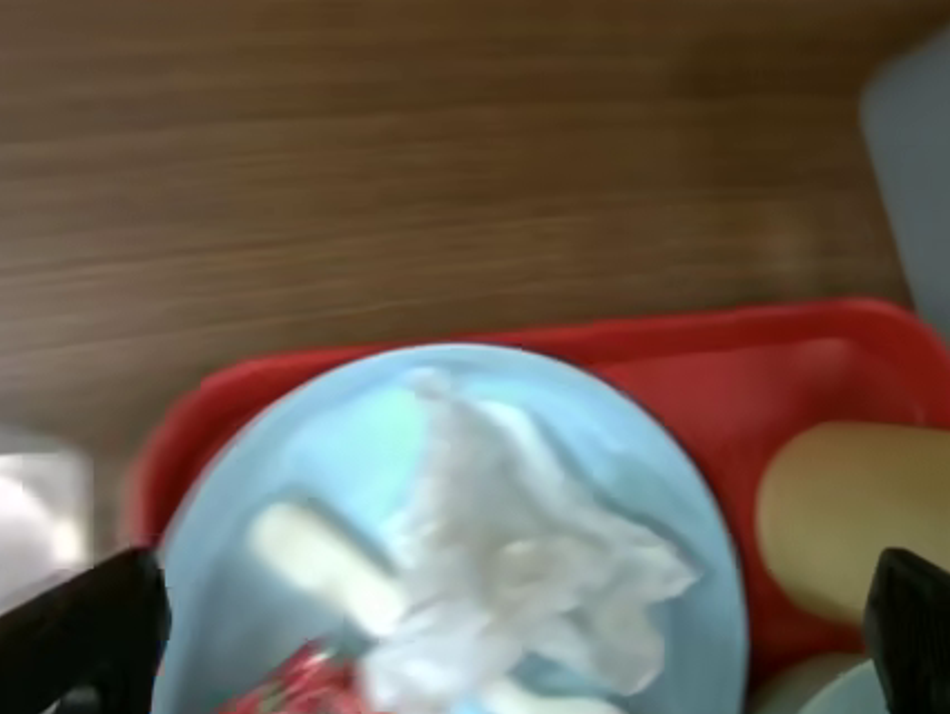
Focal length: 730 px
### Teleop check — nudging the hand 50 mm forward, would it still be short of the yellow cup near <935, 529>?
yes

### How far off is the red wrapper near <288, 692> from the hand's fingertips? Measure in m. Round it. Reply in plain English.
The separation between the fingertips and the red wrapper near <288, 692> measures 0.16 m.

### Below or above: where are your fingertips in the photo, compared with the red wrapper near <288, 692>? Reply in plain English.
The fingertips appear above the red wrapper near <288, 692> in the photo.

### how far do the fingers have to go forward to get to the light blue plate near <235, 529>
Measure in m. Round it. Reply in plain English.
The approach depth from the fingertips to the light blue plate near <235, 529> is about 0.10 m.

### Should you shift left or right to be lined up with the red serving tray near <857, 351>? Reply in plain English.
Aligning the TCP with the red serving tray near <857, 351> requires a shift to the right.

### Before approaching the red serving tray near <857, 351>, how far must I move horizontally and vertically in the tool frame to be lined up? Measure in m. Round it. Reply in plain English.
Aligning the claw with the red serving tray near <857, 351> in the gripper frame takes 0.13 m to the right and 0.06 m down.

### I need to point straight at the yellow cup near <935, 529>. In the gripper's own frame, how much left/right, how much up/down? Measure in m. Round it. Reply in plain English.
The in-plane displacement from the gripper axis to the yellow cup near <935, 529> amounts to 0.11 m to the right and 0.06 m down.

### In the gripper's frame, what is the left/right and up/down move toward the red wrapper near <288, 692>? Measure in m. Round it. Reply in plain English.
To center the red wrapper near <288, 692> on the tool axis, the gripper moves 0.07 m to the left and 0.12 m down.

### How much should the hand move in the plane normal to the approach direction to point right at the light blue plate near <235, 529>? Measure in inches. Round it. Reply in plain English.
The in-plane displacement from the gripper axis to the light blue plate near <235, 529> amounts to 3 in to the left and 3 in down.

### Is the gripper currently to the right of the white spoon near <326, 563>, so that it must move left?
yes

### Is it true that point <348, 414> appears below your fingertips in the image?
No.

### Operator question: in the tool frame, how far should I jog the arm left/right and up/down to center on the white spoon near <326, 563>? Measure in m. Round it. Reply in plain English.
The in-plane displacement from the gripper axis to the white spoon near <326, 563> amounts to 0.06 m to the left and 0.10 m down.

